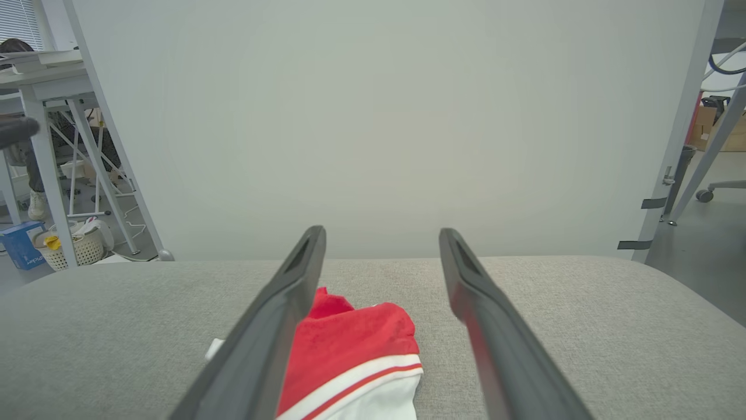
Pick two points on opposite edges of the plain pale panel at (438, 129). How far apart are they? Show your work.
Real size ≈ 109.4 cm
Edges: (118, 129), (671, 129)
Size in pixels = 671 − 118 = 553 px
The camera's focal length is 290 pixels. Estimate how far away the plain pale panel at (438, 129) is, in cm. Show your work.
Depth = focal length × real size / size in pixels = 290 × 109.4 / 553 = 57.4 cm
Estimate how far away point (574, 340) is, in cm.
26.9
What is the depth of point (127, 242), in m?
1.19
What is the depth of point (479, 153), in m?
0.52
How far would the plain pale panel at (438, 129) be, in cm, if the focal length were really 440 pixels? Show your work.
Depth = focal length × real size / size in pixels = 440 × 109.4 / 553 = 87.0 cm
